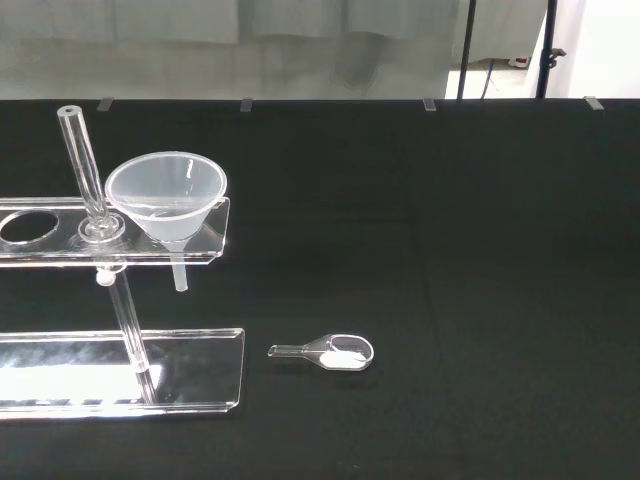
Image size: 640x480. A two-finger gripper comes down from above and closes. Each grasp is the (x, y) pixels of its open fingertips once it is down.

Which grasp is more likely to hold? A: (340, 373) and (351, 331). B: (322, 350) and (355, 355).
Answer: A

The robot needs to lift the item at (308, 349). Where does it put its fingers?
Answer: [[296, 343], [382, 363]]

